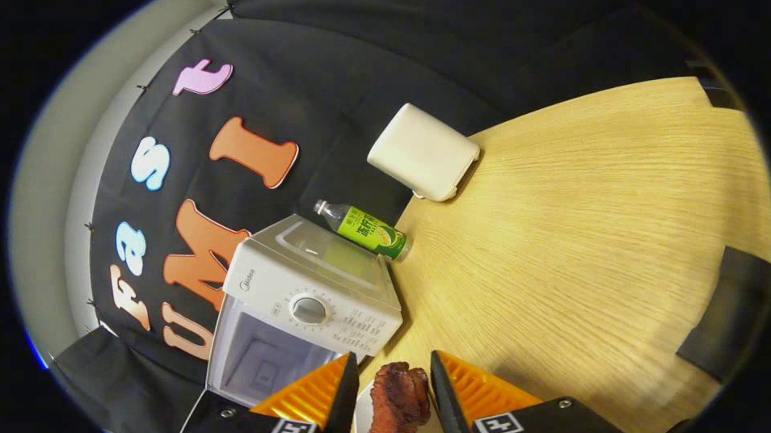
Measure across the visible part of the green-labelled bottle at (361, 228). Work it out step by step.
Real size ~ 19.8 cm
Edge pixels: (314, 203), (402, 250)
Apparent size = sqrt((402 - 314)**2 + (250 - 203)**2) = 100 px
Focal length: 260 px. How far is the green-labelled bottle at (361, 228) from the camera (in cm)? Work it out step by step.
Depth = focal length * real size / apparent size = 260 * 19.8 / 100 = 51.5 cm
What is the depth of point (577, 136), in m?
0.18
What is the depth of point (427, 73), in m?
0.65
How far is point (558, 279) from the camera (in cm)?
14.8
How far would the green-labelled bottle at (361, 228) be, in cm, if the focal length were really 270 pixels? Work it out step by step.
Depth = focal length * real size / apparent size = 270 * 19.8 / 100 = 53.5 cm
